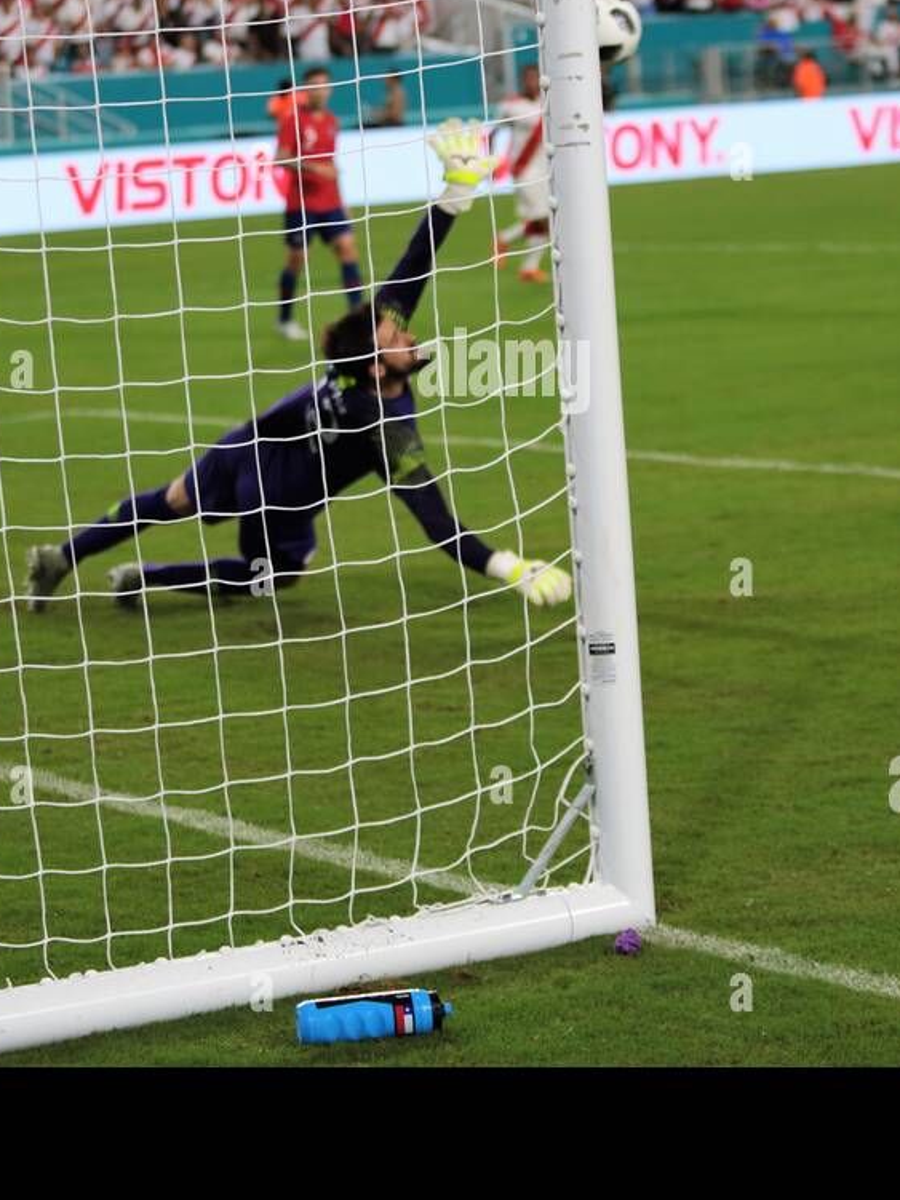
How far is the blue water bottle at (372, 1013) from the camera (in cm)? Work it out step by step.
Edge pixels: (294, 1024), (450, 1008)
Physical size ≈ 31.8 cm
Size in the image = √((450 - 294)² + (1024 - 1008)²) = 157 px
Focal length ≈ 2410 px
Depth = focal length · physical size / size in the image = 2410 · 31.8 / 157 = 488.1 cm
